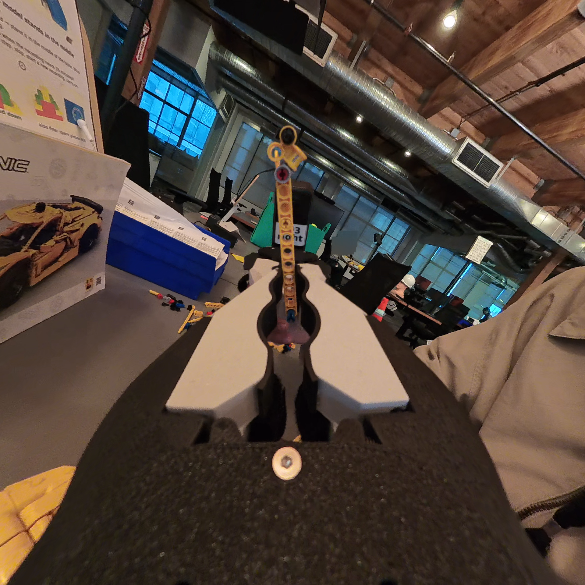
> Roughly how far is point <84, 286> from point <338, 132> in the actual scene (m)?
roughly 5.587 meters
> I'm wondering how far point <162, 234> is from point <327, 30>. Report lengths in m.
roughly 3.620 meters
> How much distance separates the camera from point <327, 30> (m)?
roughly 2.689 meters
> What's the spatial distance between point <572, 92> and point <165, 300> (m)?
roughly 4.379 meters
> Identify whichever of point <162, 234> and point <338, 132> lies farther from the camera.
point <338, 132>
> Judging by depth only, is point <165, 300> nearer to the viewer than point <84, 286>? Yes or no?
no
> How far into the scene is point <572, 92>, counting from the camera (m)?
roughly 2.583 meters
